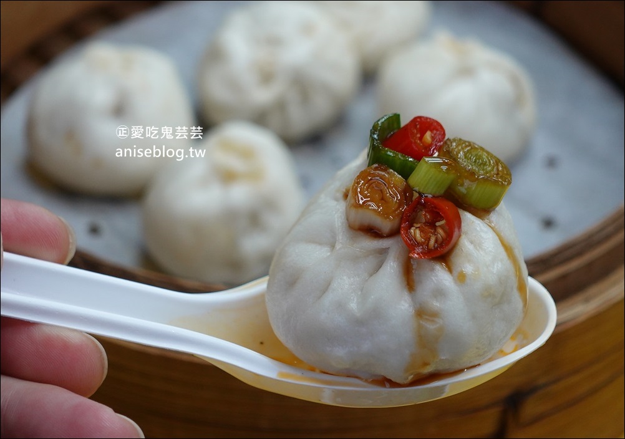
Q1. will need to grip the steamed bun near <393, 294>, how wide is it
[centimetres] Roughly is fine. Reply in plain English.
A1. Something like 5 centimetres.

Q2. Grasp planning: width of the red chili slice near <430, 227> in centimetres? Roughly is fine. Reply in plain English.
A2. Just about 1 centimetre.

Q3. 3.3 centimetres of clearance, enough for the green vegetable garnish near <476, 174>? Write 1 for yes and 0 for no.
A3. 1

